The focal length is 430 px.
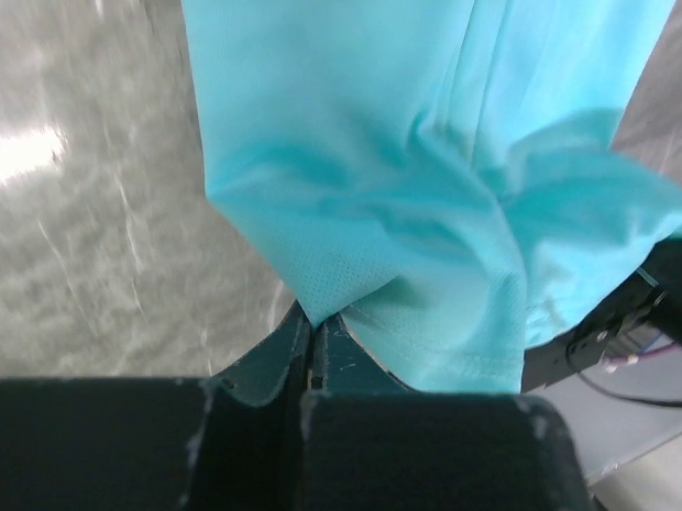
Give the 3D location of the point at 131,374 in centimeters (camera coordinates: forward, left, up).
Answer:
(22.3, 11.0, -6.2)

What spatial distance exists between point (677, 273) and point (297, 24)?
1.236 feet

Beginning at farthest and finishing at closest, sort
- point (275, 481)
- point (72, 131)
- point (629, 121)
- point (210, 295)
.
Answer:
point (629, 121)
point (210, 295)
point (72, 131)
point (275, 481)

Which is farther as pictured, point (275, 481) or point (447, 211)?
point (447, 211)

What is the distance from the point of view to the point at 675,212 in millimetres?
186

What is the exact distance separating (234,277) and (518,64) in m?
0.17

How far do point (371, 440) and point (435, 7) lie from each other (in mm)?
180

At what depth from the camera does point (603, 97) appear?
22.2 cm

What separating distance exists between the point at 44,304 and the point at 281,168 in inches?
4.69

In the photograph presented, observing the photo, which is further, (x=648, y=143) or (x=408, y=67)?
(x=648, y=143)

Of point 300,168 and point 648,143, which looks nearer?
point 300,168

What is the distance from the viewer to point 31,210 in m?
0.16

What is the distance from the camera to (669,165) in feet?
0.97

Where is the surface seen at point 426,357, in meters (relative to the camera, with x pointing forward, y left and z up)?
(0.161, -0.032, -0.038)

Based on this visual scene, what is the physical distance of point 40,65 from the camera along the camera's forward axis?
5.39 inches

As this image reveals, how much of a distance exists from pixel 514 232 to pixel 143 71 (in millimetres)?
163

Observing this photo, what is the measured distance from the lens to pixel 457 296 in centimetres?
15.9

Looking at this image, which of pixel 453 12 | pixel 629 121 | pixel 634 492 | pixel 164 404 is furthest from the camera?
pixel 634 492

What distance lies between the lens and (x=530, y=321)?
18.5 centimetres

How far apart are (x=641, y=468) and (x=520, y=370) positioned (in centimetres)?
107.3

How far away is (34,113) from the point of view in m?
0.14

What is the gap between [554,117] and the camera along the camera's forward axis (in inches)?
8.67

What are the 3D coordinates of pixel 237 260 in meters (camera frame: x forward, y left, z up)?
(0.208, 0.050, -0.003)
